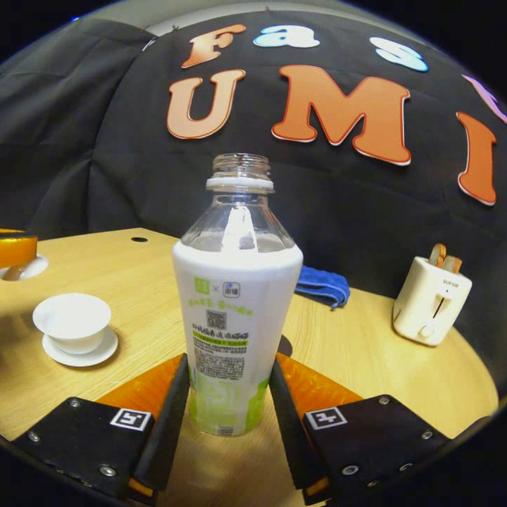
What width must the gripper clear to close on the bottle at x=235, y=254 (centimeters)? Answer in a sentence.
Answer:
The bottle at x=235, y=254 is roughly 4.8 centimetres across.
